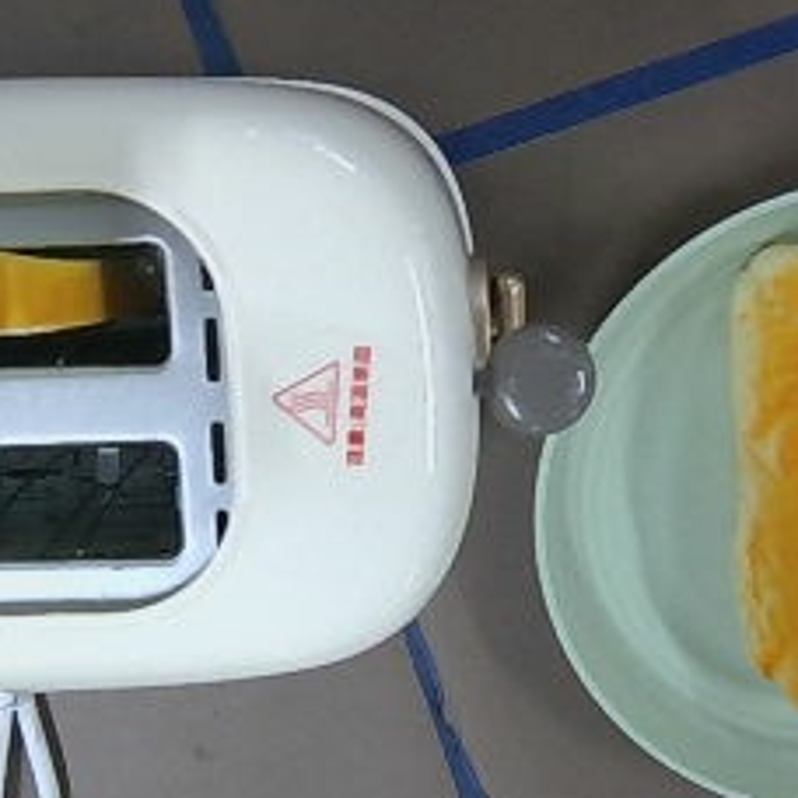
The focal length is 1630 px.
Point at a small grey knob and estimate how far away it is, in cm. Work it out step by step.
Pixel: (540, 379)
Edge pixels: (539, 323), (539, 435)
Apparent size = 435 - 323 = 112 px
Real size ≈ 2.4 cm
Depth = focal length × real size / apparent size = 1630 × 2.4 / 112 = 34.9 cm
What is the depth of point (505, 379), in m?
0.349
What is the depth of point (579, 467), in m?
0.494
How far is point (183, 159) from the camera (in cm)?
32.5
